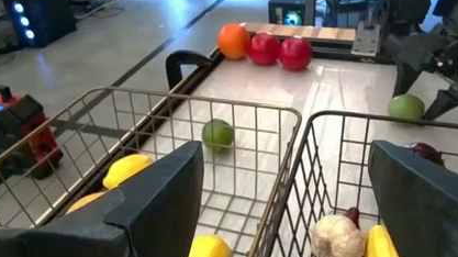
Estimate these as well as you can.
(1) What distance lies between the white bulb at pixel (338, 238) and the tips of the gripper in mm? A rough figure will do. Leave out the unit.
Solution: 233
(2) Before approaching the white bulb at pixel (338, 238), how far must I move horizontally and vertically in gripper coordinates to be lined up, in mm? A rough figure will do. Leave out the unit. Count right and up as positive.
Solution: [64, -166]
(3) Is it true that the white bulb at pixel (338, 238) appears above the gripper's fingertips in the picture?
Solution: no
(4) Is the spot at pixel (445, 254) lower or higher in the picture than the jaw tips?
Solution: lower
